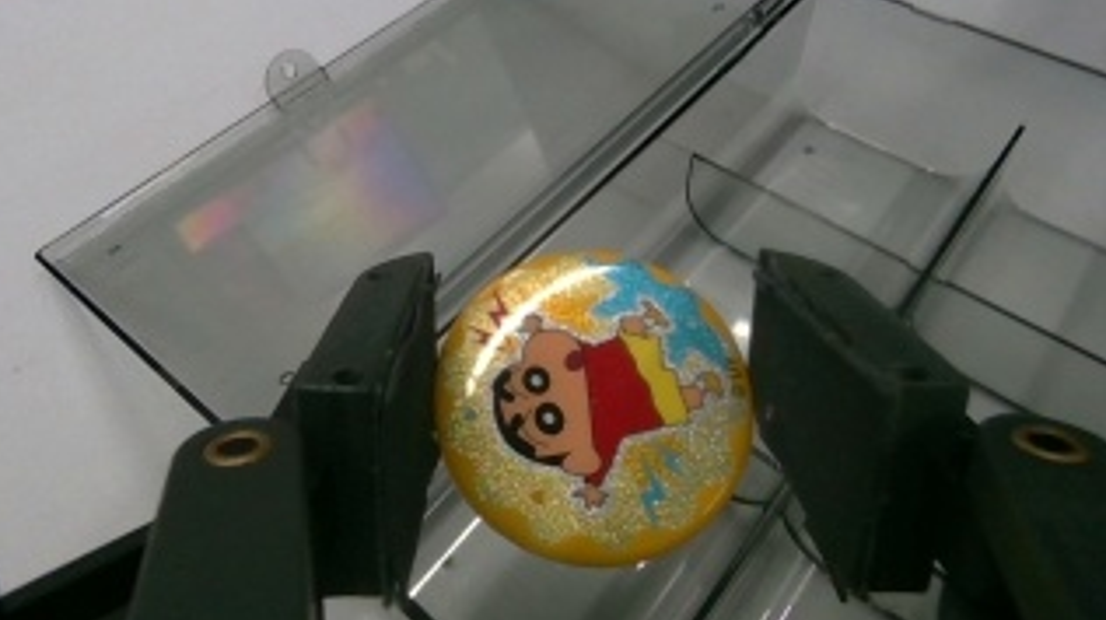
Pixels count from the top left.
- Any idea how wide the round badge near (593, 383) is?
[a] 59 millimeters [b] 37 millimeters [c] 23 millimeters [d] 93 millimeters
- [b]
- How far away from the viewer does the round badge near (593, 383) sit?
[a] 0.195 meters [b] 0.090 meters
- [b]
